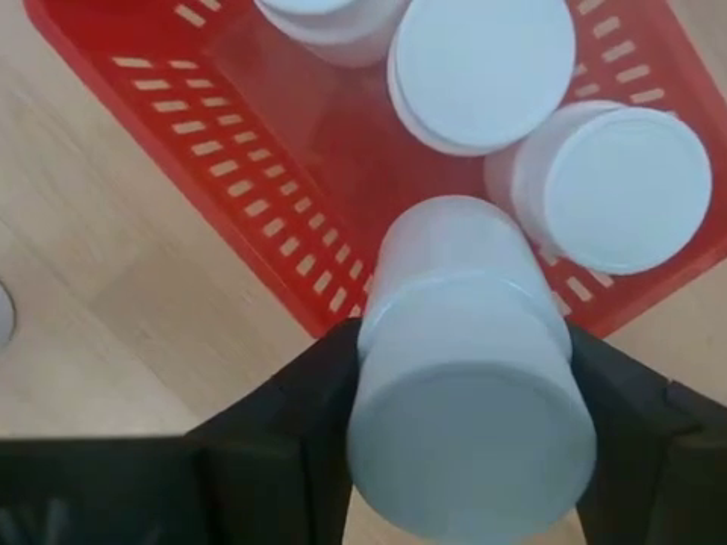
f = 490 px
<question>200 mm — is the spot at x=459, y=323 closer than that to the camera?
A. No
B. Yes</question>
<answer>B</answer>
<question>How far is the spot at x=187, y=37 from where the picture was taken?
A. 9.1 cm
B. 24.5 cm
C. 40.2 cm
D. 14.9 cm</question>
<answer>D</answer>
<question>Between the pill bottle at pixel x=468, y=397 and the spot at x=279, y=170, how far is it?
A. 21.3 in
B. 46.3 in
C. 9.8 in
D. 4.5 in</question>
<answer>D</answer>
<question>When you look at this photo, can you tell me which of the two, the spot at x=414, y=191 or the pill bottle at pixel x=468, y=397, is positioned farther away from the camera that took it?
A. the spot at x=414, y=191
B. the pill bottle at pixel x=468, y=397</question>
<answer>A</answer>
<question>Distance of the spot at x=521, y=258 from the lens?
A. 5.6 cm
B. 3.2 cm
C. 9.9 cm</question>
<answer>C</answer>
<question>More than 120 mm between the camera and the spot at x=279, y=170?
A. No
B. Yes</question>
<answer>B</answer>
